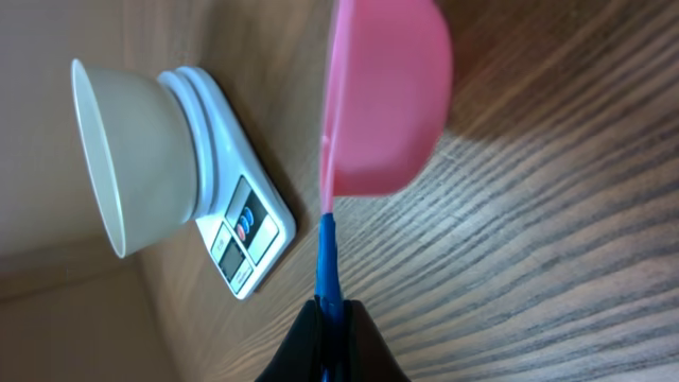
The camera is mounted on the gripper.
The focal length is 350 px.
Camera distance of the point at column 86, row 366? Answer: 31.5 inches.
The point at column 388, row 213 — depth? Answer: 7.4 inches.
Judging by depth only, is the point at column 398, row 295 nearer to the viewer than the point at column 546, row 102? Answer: No.
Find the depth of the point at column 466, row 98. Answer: 5.6 inches.
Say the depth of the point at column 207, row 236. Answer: 14.0 inches.
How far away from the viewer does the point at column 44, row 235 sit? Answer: 33.2 inches.
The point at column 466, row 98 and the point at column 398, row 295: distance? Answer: 4.5 inches.
